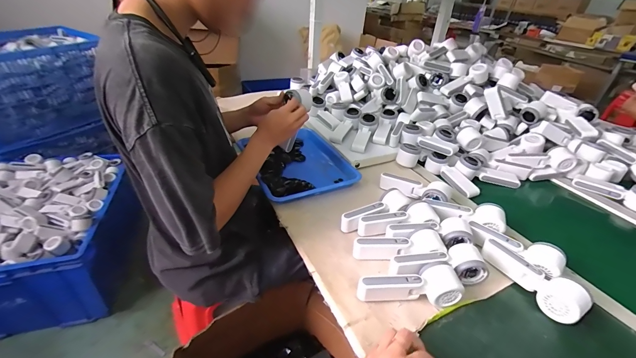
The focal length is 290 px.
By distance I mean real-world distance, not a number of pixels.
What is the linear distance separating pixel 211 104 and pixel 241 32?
8.77 inches

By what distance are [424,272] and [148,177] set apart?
1.549 feet

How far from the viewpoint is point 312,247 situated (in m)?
0.592

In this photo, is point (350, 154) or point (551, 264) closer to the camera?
point (551, 264)

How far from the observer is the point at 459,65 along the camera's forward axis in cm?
103.4

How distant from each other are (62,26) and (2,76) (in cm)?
43.0

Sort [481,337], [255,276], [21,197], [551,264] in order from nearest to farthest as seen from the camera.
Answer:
[481,337], [551,264], [255,276], [21,197]

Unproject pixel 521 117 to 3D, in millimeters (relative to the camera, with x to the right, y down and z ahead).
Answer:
(656, -198, 949)

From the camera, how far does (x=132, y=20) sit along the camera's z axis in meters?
0.446

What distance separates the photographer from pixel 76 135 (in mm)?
1549

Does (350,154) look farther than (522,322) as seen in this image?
Yes

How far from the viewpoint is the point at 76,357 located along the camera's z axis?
3.341 feet

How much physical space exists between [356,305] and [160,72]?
465mm

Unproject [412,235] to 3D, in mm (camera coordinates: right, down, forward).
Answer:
(182, 109, 566)

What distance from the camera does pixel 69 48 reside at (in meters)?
1.492

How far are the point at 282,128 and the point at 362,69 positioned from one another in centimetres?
67.6

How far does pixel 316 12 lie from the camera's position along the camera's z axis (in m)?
1.168

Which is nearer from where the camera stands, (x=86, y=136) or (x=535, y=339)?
(x=535, y=339)

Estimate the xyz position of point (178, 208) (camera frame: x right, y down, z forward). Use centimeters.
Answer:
(-23.1, 4.9, 48.7)

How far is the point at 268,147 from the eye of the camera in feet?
2.082

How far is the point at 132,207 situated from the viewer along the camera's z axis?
4.197 feet

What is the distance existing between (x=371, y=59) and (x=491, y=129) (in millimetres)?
507

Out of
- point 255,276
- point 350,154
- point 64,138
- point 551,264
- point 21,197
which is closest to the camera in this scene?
point 551,264
